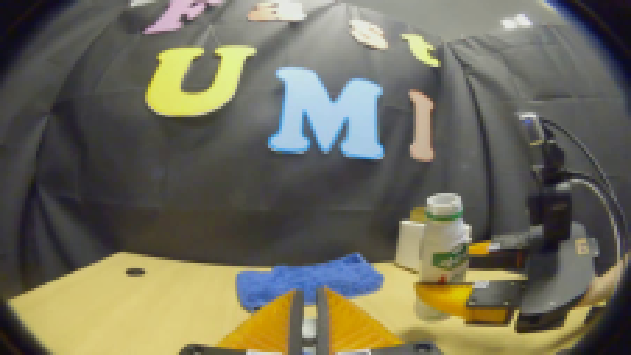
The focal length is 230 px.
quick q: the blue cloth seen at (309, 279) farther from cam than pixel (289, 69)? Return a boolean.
false
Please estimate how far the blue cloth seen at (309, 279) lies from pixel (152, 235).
roughly 48.3 cm
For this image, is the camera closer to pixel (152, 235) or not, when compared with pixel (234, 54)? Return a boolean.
true
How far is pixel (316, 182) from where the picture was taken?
roughly 65.2 cm
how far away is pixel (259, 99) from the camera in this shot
roughly 61.9 cm
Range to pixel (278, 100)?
roughly 63.4 cm
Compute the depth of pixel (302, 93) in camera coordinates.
roughly 65.5 cm
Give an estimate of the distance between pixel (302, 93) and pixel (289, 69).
roughly 11.1 cm
